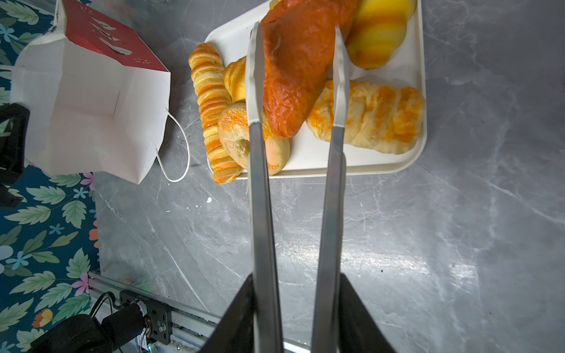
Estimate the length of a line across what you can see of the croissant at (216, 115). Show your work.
Physical size ~ 20.3 cm
Endpoints: (202, 44), (230, 182)
Size in pixels = sqrt((230 - 202)**2 + (182 - 44)**2) = 141 px
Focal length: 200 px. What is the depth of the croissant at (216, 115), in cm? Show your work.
Depth = focal length * physical size / size in pixels = 200 * 20.3 / 141 = 28.8 cm
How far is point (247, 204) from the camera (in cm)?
30.8
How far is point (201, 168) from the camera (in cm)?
35.5
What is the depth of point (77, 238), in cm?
59.1
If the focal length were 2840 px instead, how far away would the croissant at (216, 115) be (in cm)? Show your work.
Depth = focal length * physical size / size in pixels = 2840 * 20.3 / 141 = 408.9 cm
